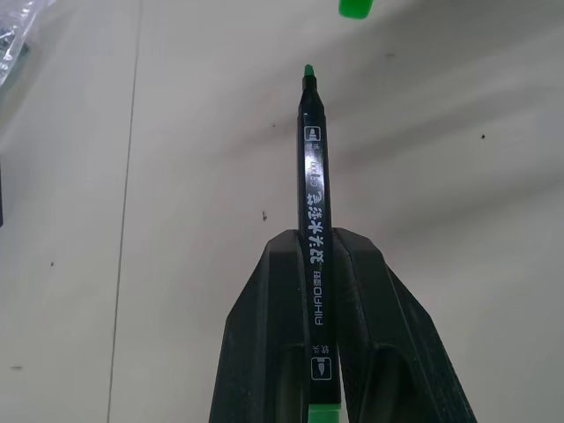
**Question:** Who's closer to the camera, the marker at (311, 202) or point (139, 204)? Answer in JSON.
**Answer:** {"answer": "marker at (311, 202)"}

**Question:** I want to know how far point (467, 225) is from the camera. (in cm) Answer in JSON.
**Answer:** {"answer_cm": 15.3}

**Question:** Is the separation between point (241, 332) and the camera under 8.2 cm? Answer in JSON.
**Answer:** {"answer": true}

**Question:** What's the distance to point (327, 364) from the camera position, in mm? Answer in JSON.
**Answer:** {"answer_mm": 78}

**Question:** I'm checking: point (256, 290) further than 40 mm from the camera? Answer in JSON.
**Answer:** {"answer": true}

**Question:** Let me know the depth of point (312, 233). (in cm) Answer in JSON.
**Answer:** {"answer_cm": 8.9}

